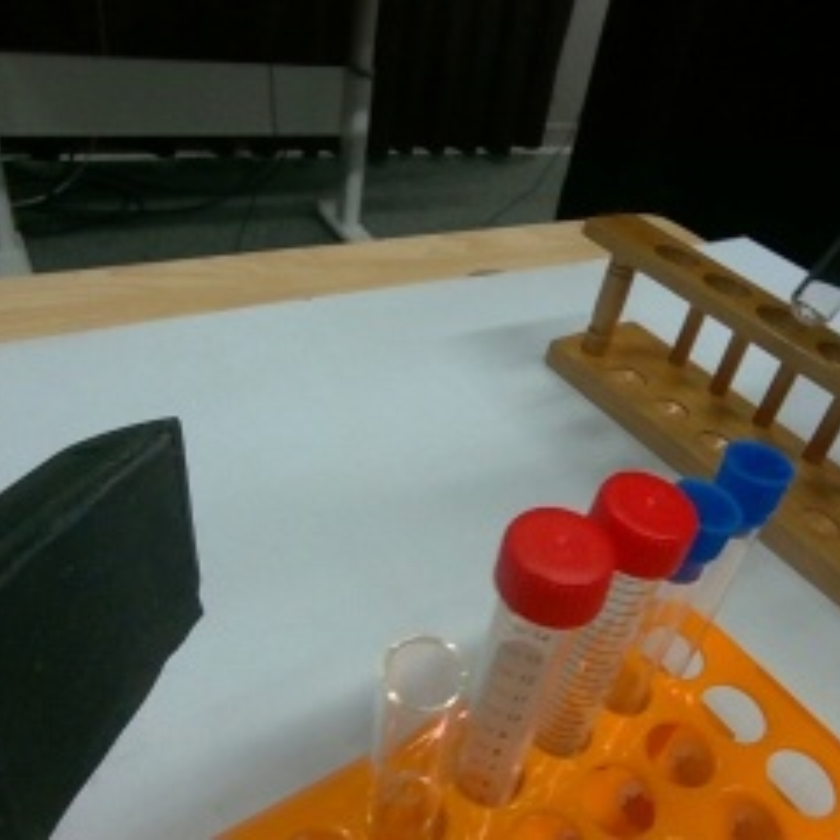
If some code reports x(the blue cap near (754, 477)) > x(the red cap near (551, 572)) for this photo, which way across the image, left or right, does its x-axis run?

right

If we want the blue cap near (754, 477) and the red cap near (551, 572) less likely to touch, which way should the red cap near (551, 572) be nudged sideways in the picture, left or right?

left

